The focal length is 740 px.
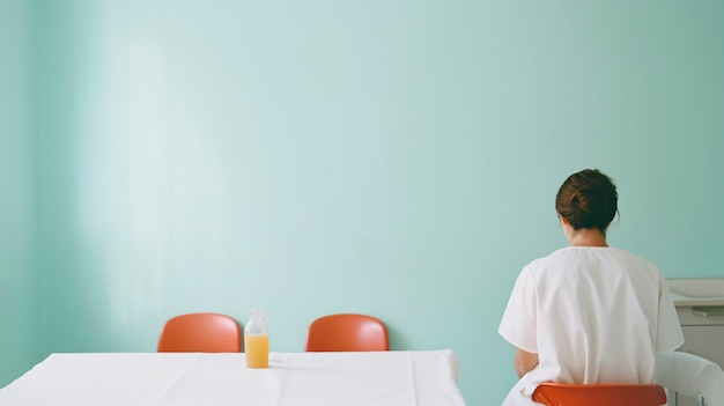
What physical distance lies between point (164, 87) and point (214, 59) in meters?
0.28

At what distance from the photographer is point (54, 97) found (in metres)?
3.63

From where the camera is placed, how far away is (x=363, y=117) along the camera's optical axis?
3.58 meters

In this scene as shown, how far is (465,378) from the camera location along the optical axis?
3.59 meters

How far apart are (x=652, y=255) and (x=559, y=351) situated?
1546mm

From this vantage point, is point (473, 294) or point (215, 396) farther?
point (473, 294)

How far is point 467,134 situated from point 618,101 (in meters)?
0.73

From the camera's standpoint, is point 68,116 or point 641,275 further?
point 68,116

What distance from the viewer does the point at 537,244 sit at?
3561mm

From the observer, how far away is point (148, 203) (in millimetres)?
3627

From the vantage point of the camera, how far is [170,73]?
11.9 ft

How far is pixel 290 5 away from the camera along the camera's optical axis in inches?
141

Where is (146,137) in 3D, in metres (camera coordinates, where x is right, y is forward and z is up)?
(-1.05, 3.62, 0.32)

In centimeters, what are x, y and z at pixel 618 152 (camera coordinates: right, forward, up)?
(122, 354, 24)

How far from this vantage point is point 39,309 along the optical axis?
3.65m

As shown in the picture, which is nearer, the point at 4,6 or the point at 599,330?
the point at 599,330

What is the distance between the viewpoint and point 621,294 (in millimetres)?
2236

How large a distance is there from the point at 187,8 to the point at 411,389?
2.23 meters

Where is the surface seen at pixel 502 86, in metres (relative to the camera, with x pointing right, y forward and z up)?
(0.67, 3.55, 0.56)

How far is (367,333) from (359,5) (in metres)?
1.56

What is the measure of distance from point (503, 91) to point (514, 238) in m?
0.70
